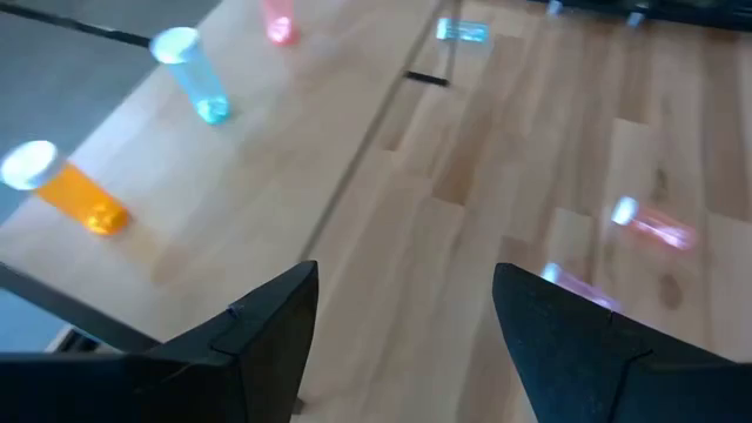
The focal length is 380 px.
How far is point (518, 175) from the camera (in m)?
0.412
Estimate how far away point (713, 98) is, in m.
0.445
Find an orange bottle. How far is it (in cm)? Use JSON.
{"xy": [35, 168], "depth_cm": 18.8}
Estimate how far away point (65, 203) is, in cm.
20.7
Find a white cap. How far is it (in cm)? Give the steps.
Position in the image: (173, 46)
Edges: (149, 45), (199, 45)
Span in pixels = 199 − 149 = 50 px
Physical span ≈ 3.0 cm
Distance from the camera = focal length × physical span / span in pixels = 380 × 3.0 / 50 = 22.8 cm
